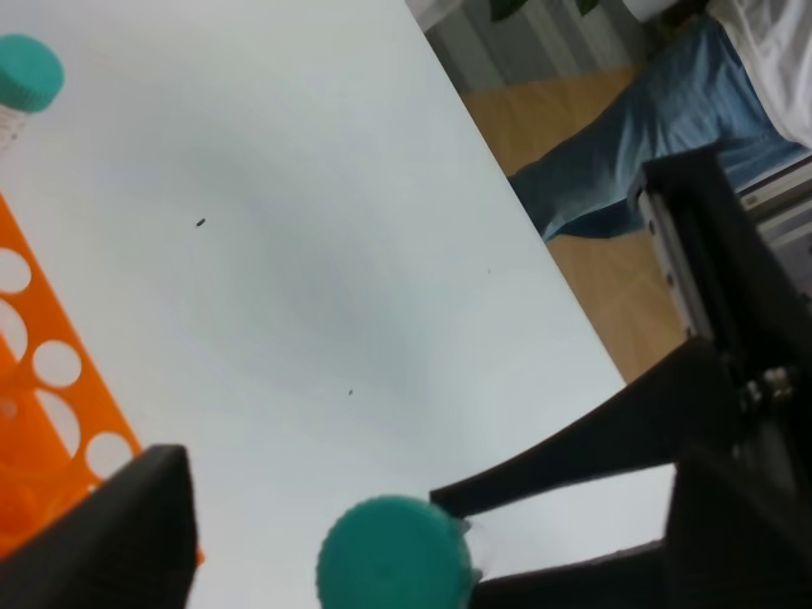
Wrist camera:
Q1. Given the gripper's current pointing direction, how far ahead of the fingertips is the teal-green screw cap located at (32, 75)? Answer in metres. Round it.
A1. 0.11 metres.

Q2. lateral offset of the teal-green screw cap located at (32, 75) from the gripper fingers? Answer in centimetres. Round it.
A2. Left by 10 centimetres.

